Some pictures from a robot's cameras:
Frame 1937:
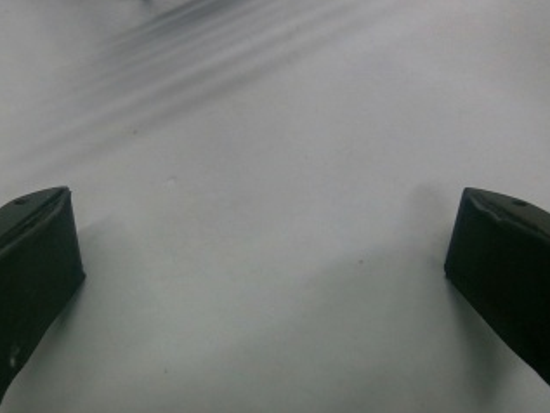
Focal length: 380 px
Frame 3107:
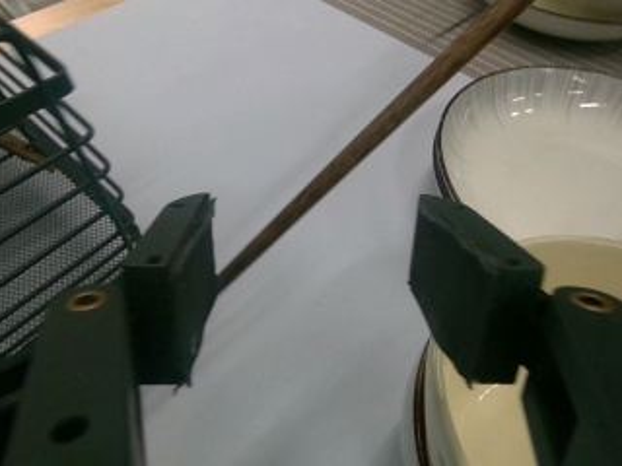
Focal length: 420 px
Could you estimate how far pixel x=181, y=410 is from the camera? 19 cm
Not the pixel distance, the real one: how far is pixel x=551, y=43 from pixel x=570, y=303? 38 cm
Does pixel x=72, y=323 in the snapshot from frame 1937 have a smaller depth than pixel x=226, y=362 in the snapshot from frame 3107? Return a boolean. True
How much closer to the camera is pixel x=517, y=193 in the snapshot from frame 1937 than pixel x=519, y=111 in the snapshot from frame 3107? 17 cm
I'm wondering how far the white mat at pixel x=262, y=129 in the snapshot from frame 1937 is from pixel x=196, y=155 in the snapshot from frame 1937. 2 cm
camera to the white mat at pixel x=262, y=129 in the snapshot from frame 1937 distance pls 11 cm
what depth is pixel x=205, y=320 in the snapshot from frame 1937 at 9 cm
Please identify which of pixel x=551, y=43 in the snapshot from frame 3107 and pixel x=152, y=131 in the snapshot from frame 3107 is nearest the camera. Pixel x=152, y=131 in the snapshot from frame 3107
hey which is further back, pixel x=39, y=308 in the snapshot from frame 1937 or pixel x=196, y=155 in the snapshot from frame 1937 Pixel x=196, y=155 in the snapshot from frame 1937
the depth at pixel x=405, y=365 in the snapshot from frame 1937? 9 cm
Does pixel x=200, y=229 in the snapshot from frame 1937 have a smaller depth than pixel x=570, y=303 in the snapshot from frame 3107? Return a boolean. False
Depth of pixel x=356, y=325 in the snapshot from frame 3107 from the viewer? 22 cm
